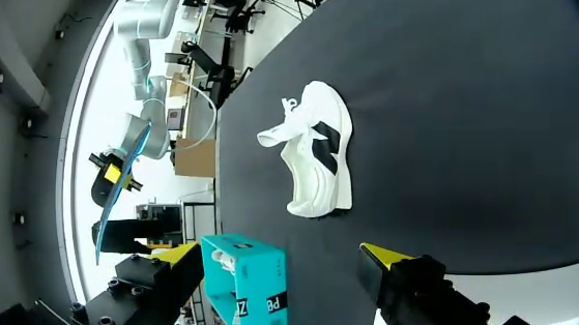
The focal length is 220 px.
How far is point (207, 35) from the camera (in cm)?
368.5
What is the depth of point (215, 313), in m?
2.831
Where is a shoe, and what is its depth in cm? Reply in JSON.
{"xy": [316, 128], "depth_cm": 41.5}
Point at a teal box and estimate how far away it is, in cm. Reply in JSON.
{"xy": [252, 294], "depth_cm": 51.1}
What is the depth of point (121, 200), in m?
2.581
